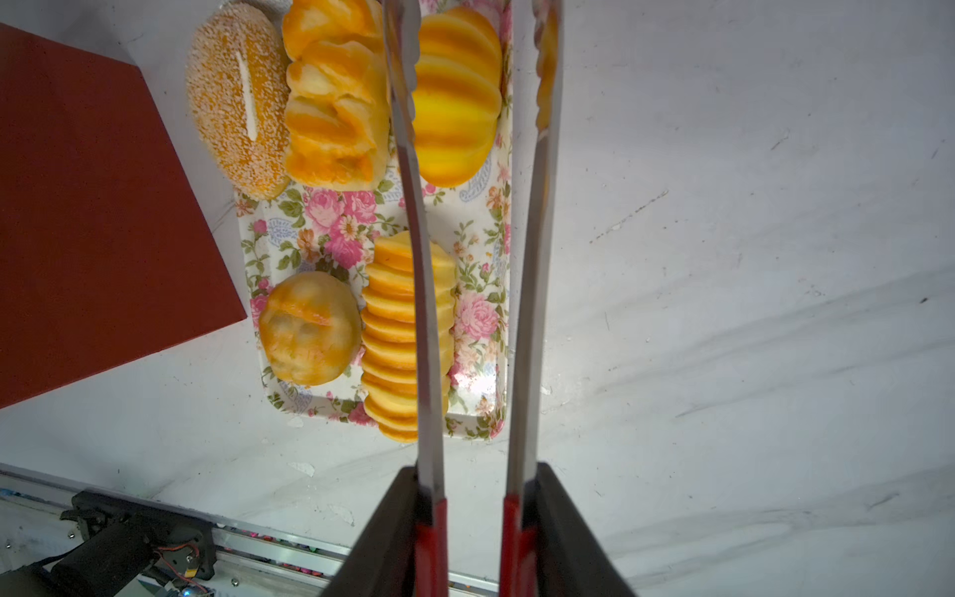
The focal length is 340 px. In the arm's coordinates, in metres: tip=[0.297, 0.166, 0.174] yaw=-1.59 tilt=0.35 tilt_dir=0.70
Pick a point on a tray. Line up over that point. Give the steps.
Tray: at (332, 217)
Spot straight below the gripper: (473, 483)
Gap right in the picture ~ -0.151 m
Gap up in the picture ~ 0.068 m
Picture right, in the arm's axes = (cos(yaw), sin(yaw)) = (cos(-1.59), sin(-1.59)) = (-0.019, -1.000)
Picture up, in the arm's axes = (-sin(yaw), cos(yaw)) = (1.000, -0.019)
Move = gap right * picture right + gap up * picture up = -0.151 * (-0.019, -1.000) + 0.068 * (1.000, -0.019) = (0.071, 0.150) m
Goal = tip + move = (0.297, 0.166) + (0.071, 0.150) = (0.368, 0.316) m
Distance to move = sqrt(0.071**2 + 0.150**2) = 0.166 m
Lined up already (within 0.02 m)? 0.166 >= 0.02, so no
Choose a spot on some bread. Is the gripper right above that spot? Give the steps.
Bread: at (309, 332)
Spot straight below the gripper: (473, 483)
Gap right in the picture ~ -0.146 m
Gap up in the picture ~ -0.006 m (as if seen from straight overhead; perspective puts the point's pixel above the landing spot)
Picture right, in the arm's axes = (cos(yaw), sin(yaw)) = (cos(-1.59), sin(-1.59)) = (-0.019, -1.000)
Picture up, in the arm's axes = (-sin(yaw), cos(yaw)) = (1.000, -0.019)
Move = gap right * picture right + gap up * picture up = -0.146 * (-0.019, -1.000) + (-0.006) * (1.000, -0.019) = (-0.003, 0.146) m
Goal = tip + move = (0.297, 0.166) + (-0.003, 0.146) = (0.294, 0.312) m
Distance to move = sqrt((-0.003)**2 + 0.146**2) = 0.146 m
Lined up (within 0.02 m)? 0.146 >= 0.02, so no
